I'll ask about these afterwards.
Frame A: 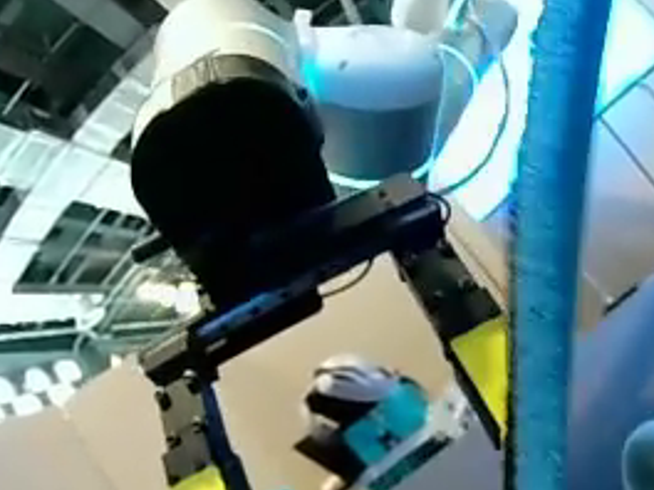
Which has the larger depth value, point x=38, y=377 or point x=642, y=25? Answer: point x=38, y=377
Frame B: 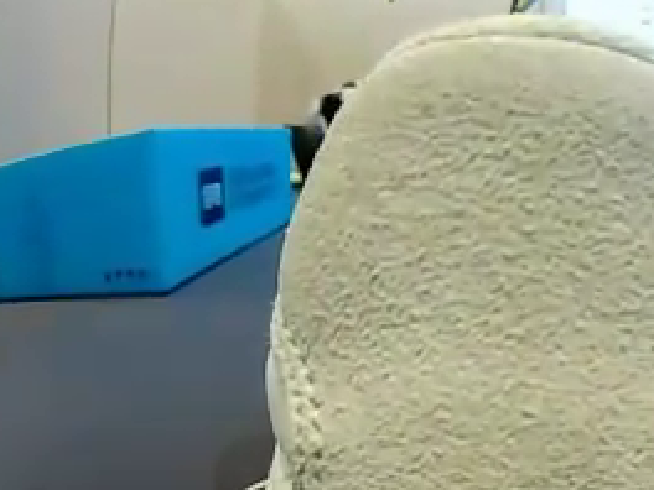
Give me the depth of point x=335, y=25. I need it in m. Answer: 2.55 m
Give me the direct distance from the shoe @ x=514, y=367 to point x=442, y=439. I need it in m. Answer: 0.01 m
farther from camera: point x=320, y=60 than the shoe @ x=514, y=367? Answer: yep
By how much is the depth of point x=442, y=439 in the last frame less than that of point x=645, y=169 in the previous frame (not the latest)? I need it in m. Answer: 1.78 m
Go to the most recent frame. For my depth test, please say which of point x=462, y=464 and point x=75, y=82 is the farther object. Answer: point x=75, y=82
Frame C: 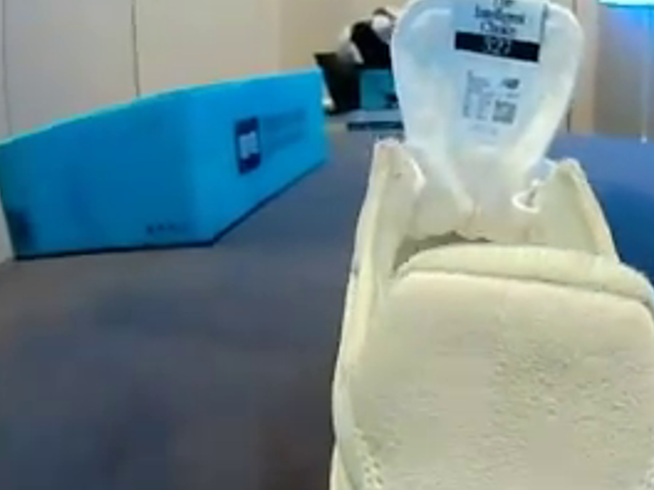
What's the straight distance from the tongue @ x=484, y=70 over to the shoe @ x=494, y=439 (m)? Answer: 0.17 m
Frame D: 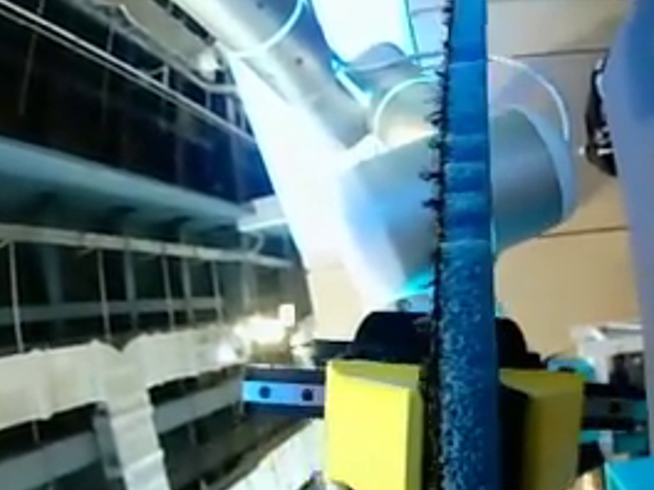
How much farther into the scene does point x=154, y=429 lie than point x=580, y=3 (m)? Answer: 3.06 m
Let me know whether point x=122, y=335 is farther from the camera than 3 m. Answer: yep
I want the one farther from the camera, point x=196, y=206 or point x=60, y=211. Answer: point x=196, y=206
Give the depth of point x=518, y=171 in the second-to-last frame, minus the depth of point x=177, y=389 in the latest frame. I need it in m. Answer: -5.50 m
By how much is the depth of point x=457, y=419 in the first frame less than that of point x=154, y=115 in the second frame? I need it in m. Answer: 0.69 m
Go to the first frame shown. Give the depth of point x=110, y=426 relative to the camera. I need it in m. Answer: 2.34 m
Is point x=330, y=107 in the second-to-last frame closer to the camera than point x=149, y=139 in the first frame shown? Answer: nope
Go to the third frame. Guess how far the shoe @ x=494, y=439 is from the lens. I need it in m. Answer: 0.06 m
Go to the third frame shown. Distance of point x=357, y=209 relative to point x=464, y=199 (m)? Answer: 0.33 m
